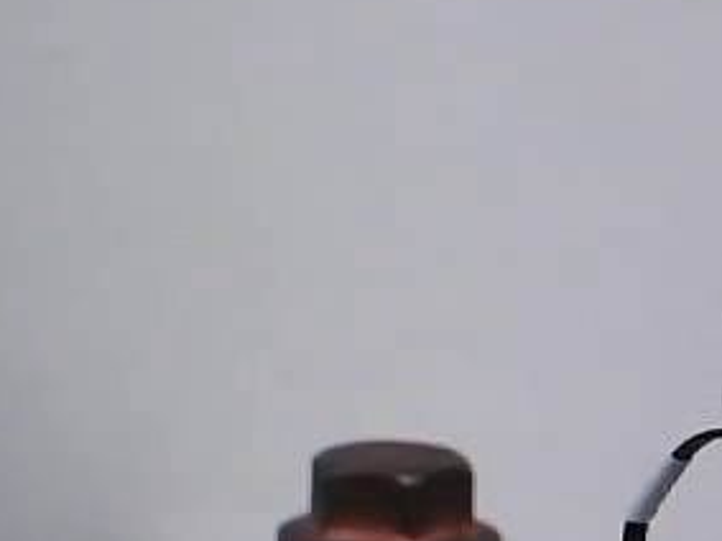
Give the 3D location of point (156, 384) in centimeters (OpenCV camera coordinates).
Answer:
(-12.5, 7.0, 77.0)

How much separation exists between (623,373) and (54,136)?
35.8 cm

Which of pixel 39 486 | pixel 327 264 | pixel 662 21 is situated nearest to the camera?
pixel 662 21

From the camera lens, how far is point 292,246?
713 millimetres

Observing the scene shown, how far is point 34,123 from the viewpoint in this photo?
753 mm

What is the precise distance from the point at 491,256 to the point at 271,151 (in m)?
0.136

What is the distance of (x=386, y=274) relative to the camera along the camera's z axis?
0.698 m

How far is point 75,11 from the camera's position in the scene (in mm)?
725

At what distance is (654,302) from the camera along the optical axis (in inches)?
25.53

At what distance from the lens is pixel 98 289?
767 millimetres

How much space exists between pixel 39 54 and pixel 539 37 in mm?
296

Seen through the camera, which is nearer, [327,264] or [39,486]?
[327,264]

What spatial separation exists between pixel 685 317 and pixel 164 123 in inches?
12.12

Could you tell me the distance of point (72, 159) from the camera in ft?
2.461

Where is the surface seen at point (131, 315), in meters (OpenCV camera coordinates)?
(-0.139, 0.027, 0.763)

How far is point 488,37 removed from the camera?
644 mm

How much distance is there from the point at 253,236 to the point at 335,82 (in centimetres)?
10.2

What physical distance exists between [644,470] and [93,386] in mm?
341

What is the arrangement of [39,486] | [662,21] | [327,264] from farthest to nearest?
[39,486], [327,264], [662,21]

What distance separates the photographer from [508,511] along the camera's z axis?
0.711 m

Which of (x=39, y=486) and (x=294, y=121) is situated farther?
(x=39, y=486)

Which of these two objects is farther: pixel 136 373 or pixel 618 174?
pixel 136 373

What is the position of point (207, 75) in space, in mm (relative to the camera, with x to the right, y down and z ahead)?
(-85, -109, 705)
